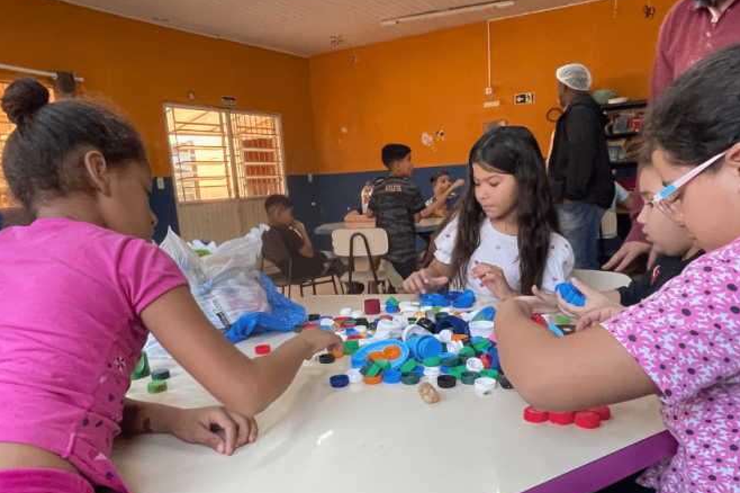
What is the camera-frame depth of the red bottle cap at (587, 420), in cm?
78.3
